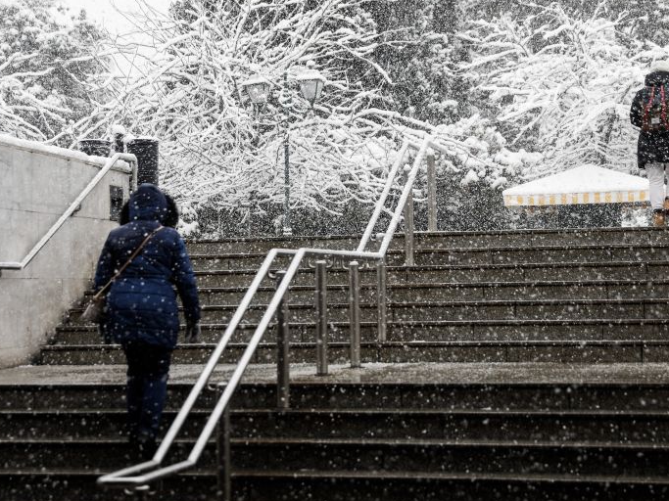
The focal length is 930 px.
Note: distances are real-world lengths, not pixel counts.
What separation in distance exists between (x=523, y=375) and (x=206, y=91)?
11.2 m

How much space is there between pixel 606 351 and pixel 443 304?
161 cm

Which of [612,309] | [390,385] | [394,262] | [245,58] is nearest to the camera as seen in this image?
[390,385]

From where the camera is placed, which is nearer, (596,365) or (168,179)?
(596,365)

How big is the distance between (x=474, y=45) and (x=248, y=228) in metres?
11.1

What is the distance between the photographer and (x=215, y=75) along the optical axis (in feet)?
52.6

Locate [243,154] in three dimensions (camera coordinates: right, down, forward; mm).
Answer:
(-1582, -1676, 16246)

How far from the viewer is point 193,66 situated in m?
16.0

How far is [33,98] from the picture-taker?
18294 mm

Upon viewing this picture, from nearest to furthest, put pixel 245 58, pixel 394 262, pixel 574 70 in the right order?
pixel 394 262
pixel 245 58
pixel 574 70

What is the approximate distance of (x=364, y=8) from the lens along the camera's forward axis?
21.8 meters

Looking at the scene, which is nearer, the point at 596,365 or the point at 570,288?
the point at 596,365

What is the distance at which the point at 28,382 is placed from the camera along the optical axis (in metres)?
6.73

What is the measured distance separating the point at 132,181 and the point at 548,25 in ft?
58.2

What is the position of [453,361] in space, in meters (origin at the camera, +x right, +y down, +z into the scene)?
(0.96, 0.89, 7.50)

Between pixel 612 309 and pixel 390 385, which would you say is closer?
pixel 390 385

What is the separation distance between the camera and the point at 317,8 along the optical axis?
17.3 m

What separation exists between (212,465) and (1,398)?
184cm

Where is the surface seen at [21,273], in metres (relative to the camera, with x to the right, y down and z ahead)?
(-2.77, 0.20, 8.31)

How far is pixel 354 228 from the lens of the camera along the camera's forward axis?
67.7 ft

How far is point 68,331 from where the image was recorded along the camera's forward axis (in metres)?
8.81

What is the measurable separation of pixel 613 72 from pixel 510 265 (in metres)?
13.1

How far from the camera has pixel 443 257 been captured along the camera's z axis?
9.38 m
